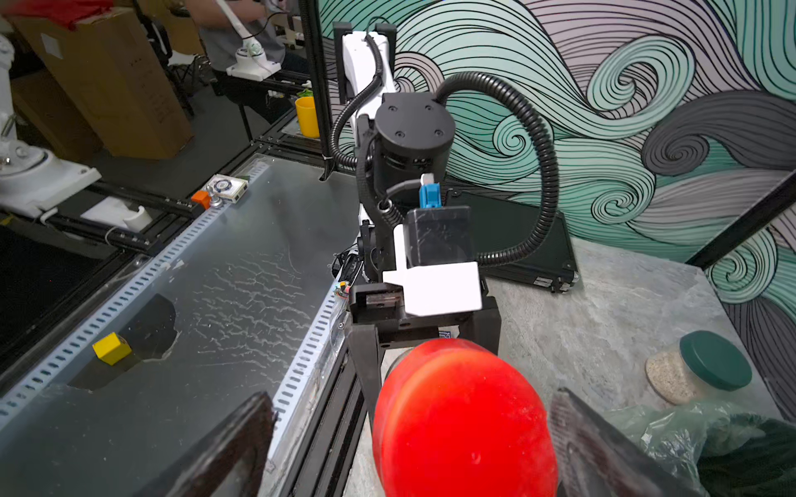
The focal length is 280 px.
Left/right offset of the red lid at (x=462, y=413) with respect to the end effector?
Estimate: 1.9 cm to the right.

